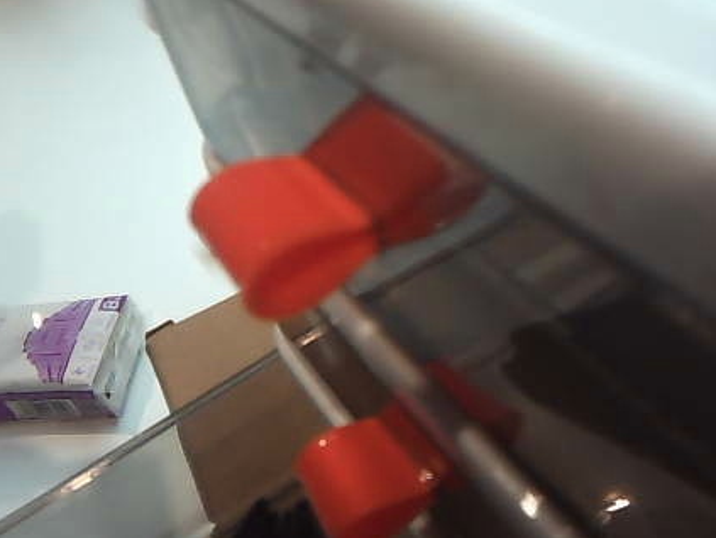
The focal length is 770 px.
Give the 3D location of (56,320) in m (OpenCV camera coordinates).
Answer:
(-0.137, 0.023, 0.352)

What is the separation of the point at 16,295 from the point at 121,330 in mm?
113

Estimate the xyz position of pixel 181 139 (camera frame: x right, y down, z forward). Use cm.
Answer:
(-11.8, -8.7, 51.1)

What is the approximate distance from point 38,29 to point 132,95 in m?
0.192

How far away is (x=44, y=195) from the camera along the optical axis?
49.2 cm

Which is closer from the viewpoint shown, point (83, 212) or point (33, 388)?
point (33, 388)

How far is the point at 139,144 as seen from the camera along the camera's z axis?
0.515 metres

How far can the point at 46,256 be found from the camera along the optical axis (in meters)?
0.445

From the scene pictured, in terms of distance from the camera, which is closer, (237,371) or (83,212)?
(237,371)

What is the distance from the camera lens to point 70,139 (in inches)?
21.19

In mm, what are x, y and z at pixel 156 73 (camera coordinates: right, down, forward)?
(-155, -150, 585)

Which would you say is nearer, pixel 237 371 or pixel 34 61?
pixel 237 371

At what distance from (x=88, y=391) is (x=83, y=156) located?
241mm

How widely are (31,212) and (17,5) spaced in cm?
36.2

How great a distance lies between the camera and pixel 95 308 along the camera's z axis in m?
0.354

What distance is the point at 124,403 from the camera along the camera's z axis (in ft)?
1.148

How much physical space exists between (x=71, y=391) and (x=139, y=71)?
33.9 centimetres

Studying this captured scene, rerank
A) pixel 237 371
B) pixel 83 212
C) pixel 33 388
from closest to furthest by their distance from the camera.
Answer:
pixel 237 371
pixel 33 388
pixel 83 212

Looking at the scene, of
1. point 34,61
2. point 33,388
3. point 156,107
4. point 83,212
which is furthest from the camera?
point 34,61

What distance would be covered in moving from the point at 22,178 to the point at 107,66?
0.470 ft

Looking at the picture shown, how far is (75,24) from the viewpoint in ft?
2.238

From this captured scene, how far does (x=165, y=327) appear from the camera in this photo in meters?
0.255

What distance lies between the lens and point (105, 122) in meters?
0.545
